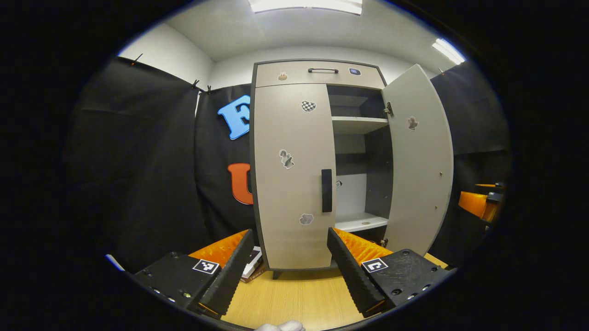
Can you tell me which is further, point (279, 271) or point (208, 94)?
point (208, 94)

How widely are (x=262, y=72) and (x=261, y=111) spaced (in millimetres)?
200

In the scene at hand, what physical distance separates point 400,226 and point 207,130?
47.46 inches

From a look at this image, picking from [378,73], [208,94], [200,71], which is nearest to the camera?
[378,73]

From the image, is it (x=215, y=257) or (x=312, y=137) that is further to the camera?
(x=312, y=137)

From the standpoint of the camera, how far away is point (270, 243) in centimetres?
44.9

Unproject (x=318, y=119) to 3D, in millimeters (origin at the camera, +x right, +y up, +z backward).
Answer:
(76, 168, -430)

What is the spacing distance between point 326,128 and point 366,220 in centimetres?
46.0

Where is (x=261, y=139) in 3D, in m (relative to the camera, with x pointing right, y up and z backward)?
(-0.099, 0.095, -0.426)

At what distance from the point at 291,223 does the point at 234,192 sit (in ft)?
1.95

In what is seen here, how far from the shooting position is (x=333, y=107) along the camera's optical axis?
0.70m

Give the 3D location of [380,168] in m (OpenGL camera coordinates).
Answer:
(0.378, -0.009, -0.555)

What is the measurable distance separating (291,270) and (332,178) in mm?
464

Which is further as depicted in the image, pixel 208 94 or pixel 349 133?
pixel 208 94

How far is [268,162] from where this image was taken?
430 mm

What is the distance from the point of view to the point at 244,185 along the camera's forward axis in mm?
899

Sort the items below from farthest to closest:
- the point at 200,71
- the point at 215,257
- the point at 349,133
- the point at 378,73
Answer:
the point at 200,71
the point at 349,133
the point at 378,73
the point at 215,257

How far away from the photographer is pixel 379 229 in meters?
0.51

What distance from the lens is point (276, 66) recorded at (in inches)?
16.88

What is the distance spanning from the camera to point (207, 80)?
4.122 ft

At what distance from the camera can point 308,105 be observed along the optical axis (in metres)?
0.43

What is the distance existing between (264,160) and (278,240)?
12.36 inches

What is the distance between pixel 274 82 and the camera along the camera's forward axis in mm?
428
